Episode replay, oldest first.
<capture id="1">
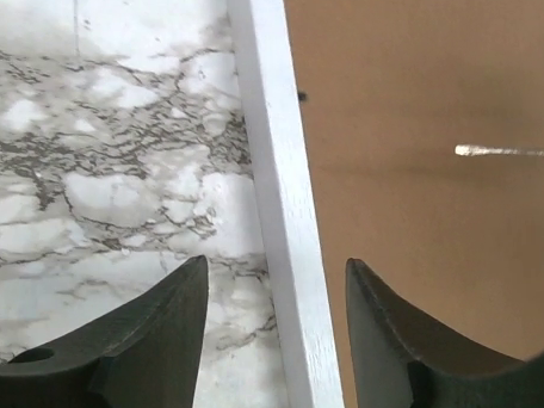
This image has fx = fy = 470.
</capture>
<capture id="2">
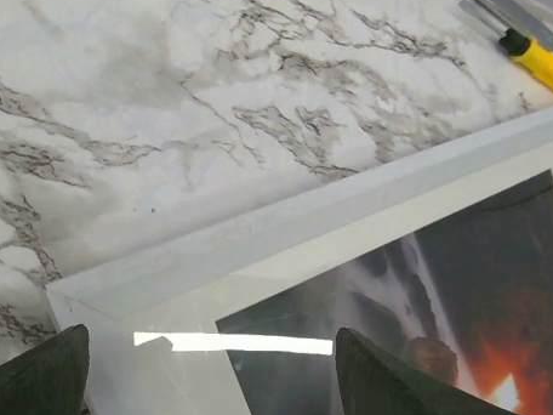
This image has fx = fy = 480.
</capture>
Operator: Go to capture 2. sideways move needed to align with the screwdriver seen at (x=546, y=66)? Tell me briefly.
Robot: 25.2 cm right, approximately.
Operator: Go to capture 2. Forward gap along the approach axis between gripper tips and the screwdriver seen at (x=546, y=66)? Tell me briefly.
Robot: That'd be 28.2 cm.
